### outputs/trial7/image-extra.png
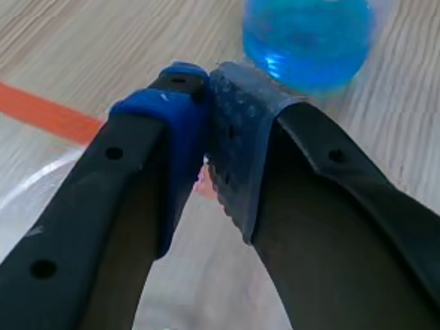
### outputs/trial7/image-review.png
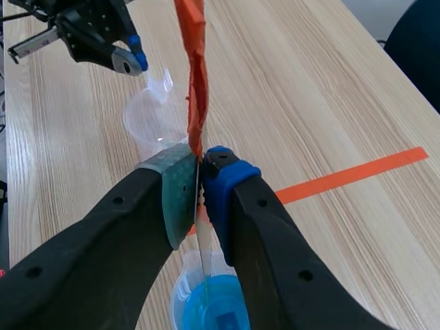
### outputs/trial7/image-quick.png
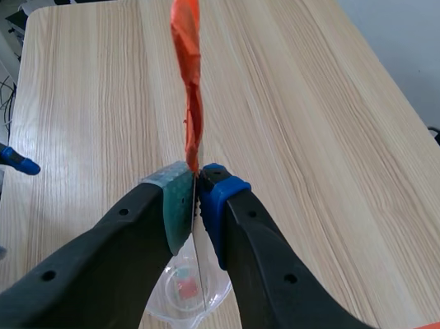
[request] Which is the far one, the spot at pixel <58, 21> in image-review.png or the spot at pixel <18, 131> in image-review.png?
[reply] spot at pixel <18, 131> in image-review.png
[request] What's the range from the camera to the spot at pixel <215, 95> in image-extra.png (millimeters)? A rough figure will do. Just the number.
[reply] 113
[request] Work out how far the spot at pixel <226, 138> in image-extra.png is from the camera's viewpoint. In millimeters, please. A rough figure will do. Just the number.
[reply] 112
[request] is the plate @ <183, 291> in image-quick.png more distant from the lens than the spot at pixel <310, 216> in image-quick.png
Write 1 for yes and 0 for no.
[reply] 0
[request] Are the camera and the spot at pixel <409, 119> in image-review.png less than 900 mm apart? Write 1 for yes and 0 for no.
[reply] 1
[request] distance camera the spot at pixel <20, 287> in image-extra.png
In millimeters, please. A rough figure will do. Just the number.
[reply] 61
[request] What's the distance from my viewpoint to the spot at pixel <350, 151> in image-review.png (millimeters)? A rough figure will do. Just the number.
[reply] 493
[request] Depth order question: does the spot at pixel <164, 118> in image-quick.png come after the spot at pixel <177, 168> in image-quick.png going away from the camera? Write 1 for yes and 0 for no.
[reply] 1
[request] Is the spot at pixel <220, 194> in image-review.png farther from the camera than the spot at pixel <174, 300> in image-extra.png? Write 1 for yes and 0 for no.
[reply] 0
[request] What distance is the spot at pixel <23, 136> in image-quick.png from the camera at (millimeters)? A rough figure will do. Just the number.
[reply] 461
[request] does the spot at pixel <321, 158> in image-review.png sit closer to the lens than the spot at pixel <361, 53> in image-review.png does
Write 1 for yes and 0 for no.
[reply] 1
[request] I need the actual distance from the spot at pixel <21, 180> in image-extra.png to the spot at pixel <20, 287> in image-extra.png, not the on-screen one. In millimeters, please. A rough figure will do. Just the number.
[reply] 251
